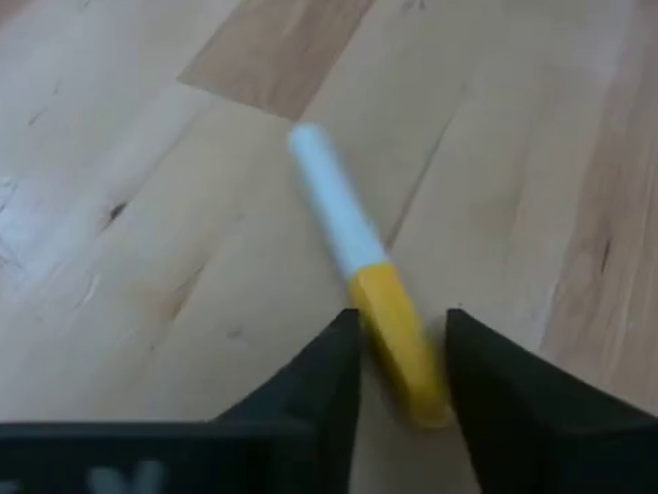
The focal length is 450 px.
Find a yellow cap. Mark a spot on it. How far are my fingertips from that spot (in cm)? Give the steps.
Where the fingertips would meet: at (402, 325), depth: about 10.9 cm
Yellow cap: at (377, 290), depth: about 9.7 cm
Ahead = object depth - fingertip depth = 9.7 - 10.9 = -1.2 cm
Right of the fingertips: about -0.6 cm
Down from the fingertips: about -1.0 cm
Straight-line distance = sqrt(ahead^2 + right^2 + down^2) = sqrt((-1.2)^2 + (-0.6)^2 + (-1.0)^2) = 1.7 cm
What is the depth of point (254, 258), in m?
0.107
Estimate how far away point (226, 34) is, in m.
0.134
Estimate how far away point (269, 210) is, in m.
0.111
